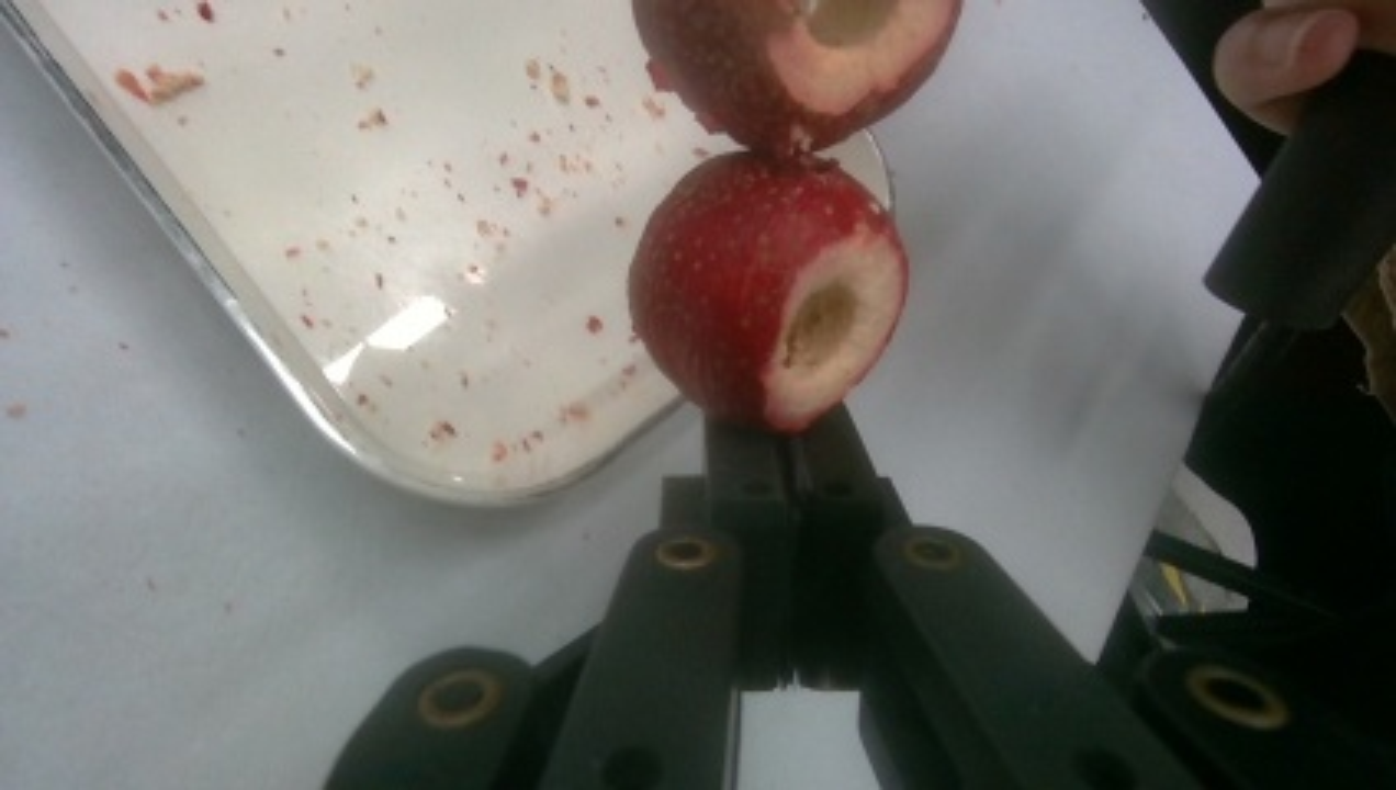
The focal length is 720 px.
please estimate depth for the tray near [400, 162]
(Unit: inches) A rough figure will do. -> The camera is 5 inches from the tray near [400, 162].
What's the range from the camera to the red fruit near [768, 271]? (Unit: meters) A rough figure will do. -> The red fruit near [768, 271] sits about 0.08 meters away.
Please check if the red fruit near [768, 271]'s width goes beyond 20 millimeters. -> Yep
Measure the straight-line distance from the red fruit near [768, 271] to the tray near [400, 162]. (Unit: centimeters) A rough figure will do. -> Roughly 9 centimeters.
